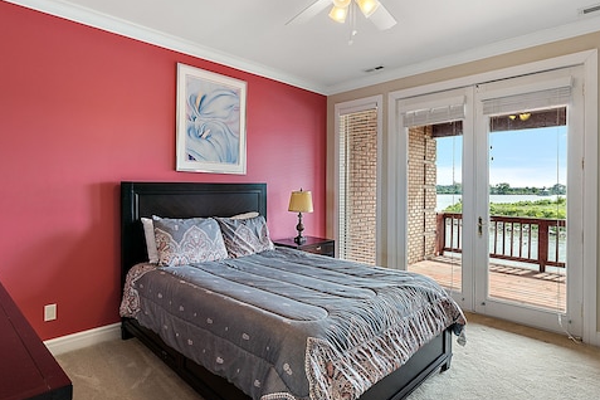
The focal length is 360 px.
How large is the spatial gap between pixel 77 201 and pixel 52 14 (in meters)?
1.46

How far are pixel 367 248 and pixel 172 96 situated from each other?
298cm

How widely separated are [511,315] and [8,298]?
12.9ft

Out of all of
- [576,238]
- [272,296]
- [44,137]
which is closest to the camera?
[272,296]

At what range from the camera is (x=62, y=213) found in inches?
110

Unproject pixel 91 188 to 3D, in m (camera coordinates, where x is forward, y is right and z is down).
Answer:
(2.93, -1.74, -0.10)

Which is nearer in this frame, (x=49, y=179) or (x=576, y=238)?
(x=49, y=179)

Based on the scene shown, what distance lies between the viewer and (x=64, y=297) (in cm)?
283

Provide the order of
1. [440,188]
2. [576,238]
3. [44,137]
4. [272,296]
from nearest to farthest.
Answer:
1. [272,296]
2. [44,137]
3. [576,238]
4. [440,188]

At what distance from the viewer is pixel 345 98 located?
4888mm

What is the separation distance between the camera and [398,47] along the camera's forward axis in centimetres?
355

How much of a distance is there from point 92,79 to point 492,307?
14.0 ft

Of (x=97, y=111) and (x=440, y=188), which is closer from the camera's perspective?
(x=97, y=111)

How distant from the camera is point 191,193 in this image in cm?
349

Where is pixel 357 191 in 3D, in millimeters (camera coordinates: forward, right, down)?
(4846, 780, -122)

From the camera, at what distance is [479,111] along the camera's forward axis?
12.0 feet

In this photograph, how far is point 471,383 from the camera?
2.51 m

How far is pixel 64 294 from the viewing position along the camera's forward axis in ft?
9.30

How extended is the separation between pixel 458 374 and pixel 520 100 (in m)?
2.53

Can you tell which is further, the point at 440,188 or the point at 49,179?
the point at 440,188

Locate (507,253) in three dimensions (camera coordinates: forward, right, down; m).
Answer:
(3.58, 2.04, 0.52)

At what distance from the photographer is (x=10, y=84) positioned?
2.50 metres

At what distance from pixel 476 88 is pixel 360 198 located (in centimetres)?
190
